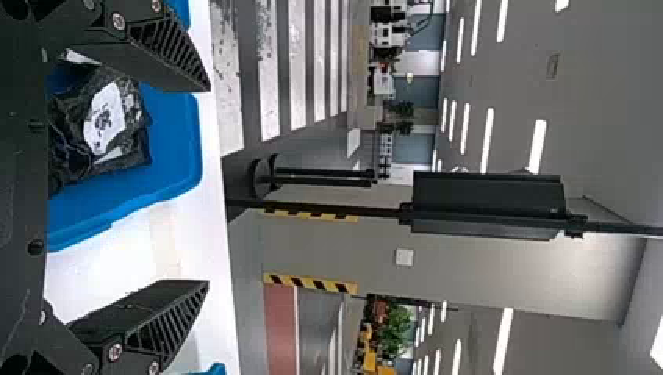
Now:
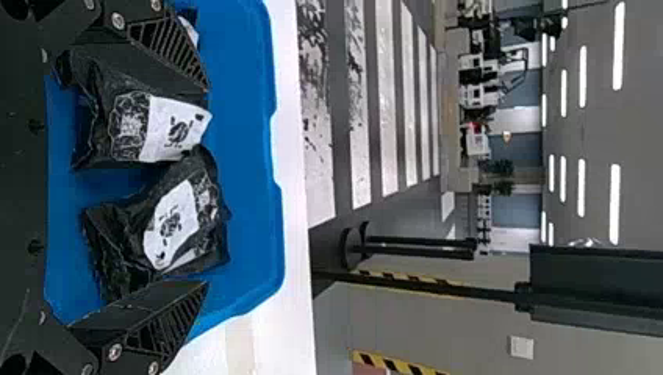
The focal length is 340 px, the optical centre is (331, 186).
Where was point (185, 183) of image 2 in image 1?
[112, 85]
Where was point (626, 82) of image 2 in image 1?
[507, 36]
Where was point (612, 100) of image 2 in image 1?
[495, 51]
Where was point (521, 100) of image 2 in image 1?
[425, 44]
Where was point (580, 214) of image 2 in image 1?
[462, 152]
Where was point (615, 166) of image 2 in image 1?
[490, 110]
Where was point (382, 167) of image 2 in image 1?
[291, 101]
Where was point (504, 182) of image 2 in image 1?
[404, 122]
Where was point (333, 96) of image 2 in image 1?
[240, 20]
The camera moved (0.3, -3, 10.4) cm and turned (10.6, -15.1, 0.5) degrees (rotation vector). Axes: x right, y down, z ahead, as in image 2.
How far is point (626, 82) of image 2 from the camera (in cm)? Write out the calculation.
In image 1: (507, 36)
Lens distortion: small
Corrected for the turn = (507, 36) rotated by (-10.6, 15.1, -0.5) degrees = (622, 84)
Disparity in x = 622 - 626 = -4 px, too small to triangulate
Depth ~ 469.7 cm
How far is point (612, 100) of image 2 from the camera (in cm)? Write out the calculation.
In image 1: (495, 51)
Lens distortion: small
Corrected for the turn = (495, 51) rotated by (-10.6, 15.1, -0.5) degrees = (608, 101)
Disparity in x = 608 - 612 = -4 px, too small to triangulate
Depth ~ 520.8 cm
